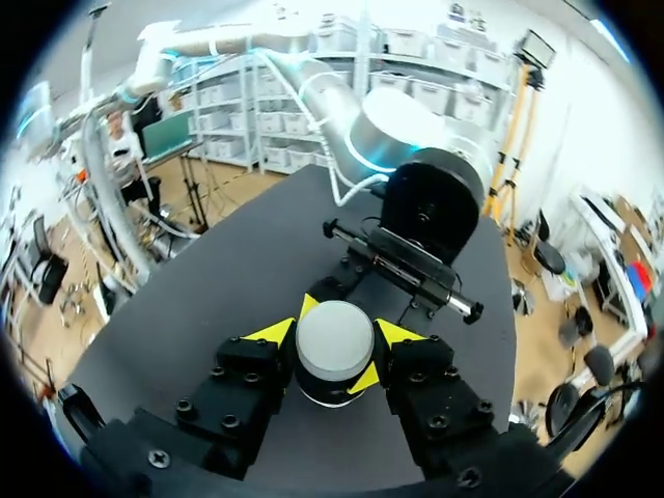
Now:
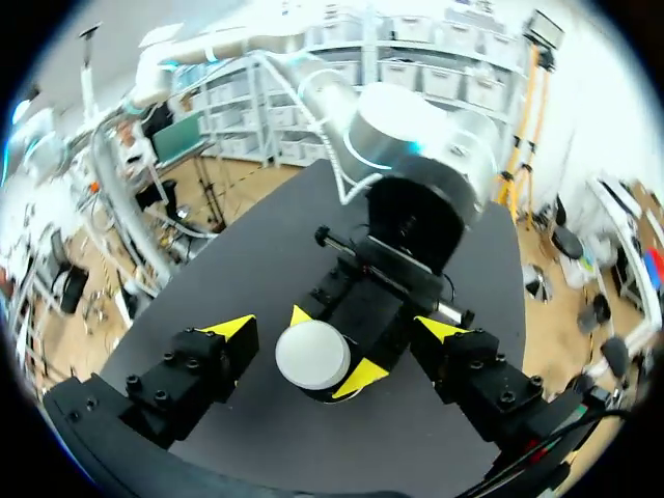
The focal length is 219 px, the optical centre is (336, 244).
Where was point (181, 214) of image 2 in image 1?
[163, 213]
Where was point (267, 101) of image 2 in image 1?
[256, 106]
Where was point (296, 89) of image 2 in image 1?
[297, 90]
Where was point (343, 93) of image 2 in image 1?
[344, 96]
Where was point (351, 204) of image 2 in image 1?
[346, 206]
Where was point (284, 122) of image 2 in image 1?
[272, 128]
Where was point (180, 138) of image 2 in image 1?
[168, 135]
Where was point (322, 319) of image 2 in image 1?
moved
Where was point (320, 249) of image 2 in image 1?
[312, 248]
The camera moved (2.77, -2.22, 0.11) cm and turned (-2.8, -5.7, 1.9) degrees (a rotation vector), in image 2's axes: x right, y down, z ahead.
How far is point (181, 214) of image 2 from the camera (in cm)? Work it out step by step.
In image 1: (163, 213)
Lens distortion: too large to triangulate
Estimated depth ≈ 195.0 cm
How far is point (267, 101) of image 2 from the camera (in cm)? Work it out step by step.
In image 1: (256, 106)
Lens distortion: too large to triangulate
Estimated depth ≈ 193.5 cm
